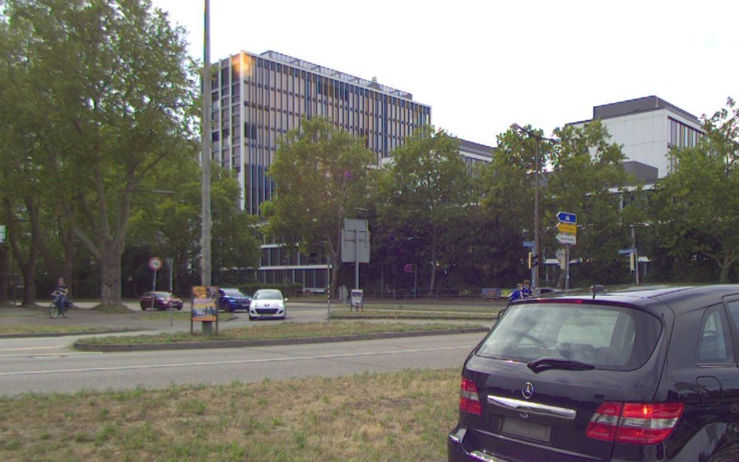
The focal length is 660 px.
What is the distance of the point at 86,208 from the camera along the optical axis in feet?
156

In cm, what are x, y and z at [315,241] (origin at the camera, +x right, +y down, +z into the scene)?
(-528, 103, 6836)

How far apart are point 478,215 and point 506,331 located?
49564 mm

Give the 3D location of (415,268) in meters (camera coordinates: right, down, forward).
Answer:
(4.17, 3.17, 58.64)

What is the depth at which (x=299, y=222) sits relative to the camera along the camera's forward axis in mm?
65431

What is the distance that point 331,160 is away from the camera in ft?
229

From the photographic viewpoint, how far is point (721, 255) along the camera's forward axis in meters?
41.1

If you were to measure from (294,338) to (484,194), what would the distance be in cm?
3364

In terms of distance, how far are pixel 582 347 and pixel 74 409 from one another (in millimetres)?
4580

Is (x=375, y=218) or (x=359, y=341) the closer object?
(x=359, y=341)

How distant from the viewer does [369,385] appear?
7875 mm

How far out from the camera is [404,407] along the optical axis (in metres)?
7.14

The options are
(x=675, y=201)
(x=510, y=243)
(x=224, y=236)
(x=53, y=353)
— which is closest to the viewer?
(x=53, y=353)

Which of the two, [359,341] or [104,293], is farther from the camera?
[104,293]

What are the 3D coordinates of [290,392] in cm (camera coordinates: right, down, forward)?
(-86, 171, 733)

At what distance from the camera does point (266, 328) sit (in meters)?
19.4

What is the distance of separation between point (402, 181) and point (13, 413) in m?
53.0

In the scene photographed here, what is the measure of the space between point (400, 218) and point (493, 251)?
8145 millimetres

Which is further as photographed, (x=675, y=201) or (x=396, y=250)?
(x=396, y=250)

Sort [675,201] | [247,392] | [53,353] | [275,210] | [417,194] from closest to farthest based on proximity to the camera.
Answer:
1. [247,392]
2. [53,353]
3. [675,201]
4. [417,194]
5. [275,210]

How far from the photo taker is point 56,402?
6438 millimetres

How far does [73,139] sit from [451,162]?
2757 cm

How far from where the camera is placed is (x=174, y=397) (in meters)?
6.82
